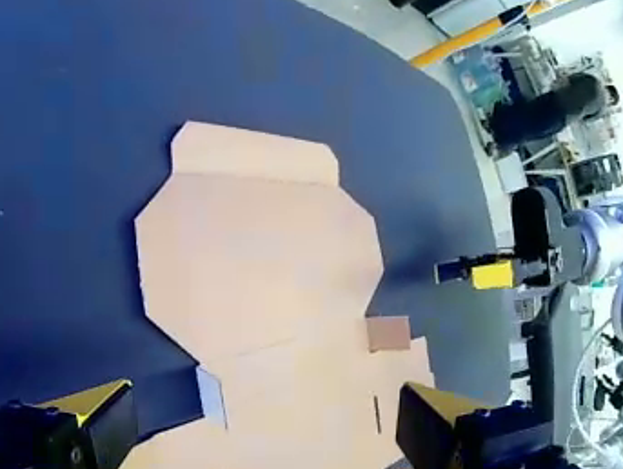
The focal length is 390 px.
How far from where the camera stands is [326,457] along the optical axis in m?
0.305

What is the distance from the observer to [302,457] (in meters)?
0.288

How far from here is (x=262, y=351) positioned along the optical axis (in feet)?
0.933

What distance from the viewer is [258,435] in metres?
0.263

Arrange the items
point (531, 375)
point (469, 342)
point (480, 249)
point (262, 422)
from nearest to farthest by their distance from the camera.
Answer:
point (262, 422) < point (469, 342) < point (480, 249) < point (531, 375)

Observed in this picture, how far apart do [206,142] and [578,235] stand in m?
0.415

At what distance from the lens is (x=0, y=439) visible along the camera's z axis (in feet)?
0.170

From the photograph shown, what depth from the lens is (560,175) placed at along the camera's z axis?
361.0cm

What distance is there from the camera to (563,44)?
3.614m

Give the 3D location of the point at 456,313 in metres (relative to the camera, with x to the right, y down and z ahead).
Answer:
(0.222, 0.116, 0.543)

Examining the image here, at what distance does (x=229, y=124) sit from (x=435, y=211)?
1.160 ft

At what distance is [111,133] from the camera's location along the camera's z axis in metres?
0.236

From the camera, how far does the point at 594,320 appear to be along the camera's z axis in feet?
10.470

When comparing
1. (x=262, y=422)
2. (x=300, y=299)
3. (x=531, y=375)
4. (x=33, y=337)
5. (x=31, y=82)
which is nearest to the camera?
(x=33, y=337)

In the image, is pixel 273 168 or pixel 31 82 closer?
pixel 31 82

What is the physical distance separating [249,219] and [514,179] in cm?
397.9

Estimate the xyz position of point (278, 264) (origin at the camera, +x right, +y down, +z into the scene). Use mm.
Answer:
(-27, 25, 315)

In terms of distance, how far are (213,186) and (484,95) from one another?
3.841m

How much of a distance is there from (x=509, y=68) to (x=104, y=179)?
190.14 inches

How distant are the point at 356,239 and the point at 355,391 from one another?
0.505 ft

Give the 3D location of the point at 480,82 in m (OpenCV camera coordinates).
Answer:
(1.665, -1.466, 3.269)

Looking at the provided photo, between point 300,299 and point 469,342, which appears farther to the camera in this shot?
point 469,342

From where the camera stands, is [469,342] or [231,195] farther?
[469,342]
